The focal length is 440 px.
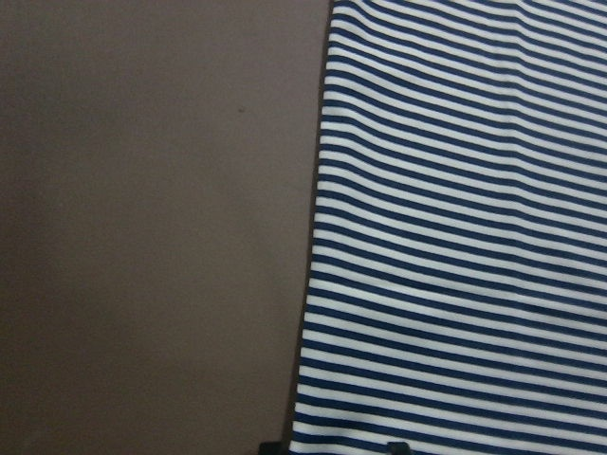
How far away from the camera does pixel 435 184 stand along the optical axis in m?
0.18

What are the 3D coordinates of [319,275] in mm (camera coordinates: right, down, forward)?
(6, 17, 169)

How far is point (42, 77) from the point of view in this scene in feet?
0.54

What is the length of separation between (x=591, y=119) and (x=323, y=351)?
164 mm

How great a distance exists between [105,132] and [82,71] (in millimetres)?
26

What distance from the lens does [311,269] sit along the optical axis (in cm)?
17.0

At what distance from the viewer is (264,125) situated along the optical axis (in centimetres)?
17.6

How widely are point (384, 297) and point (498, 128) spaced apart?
3.65 inches

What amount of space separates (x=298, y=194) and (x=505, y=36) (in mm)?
126

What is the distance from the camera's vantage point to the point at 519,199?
190 mm

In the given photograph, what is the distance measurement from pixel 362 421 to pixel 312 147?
10.7cm

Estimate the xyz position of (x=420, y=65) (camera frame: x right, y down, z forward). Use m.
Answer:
(0.052, -0.073, 0.195)

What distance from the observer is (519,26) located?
0.679 feet

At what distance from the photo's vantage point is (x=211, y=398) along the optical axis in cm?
15.8

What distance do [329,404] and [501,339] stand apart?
0.243 ft

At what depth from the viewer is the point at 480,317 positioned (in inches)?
6.99

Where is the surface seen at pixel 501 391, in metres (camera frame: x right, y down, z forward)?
(0.077, 0.063, 0.173)

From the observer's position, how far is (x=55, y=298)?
0.15 metres

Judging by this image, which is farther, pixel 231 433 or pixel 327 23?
pixel 327 23

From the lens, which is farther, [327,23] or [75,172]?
[327,23]

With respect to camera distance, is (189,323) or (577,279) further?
(577,279)
